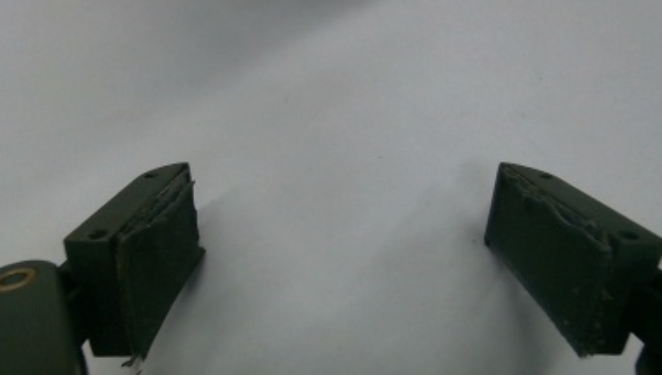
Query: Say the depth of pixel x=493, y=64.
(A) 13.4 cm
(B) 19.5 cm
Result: (A)
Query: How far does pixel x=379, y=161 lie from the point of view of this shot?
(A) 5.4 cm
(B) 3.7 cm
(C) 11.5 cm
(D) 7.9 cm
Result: (C)
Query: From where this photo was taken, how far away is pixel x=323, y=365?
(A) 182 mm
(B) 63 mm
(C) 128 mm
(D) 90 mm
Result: (D)
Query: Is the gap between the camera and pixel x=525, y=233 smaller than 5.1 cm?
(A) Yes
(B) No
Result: (B)
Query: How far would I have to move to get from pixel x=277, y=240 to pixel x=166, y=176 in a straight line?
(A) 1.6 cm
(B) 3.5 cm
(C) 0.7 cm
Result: (B)
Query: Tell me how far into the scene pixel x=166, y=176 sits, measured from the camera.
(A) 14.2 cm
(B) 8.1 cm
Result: (B)
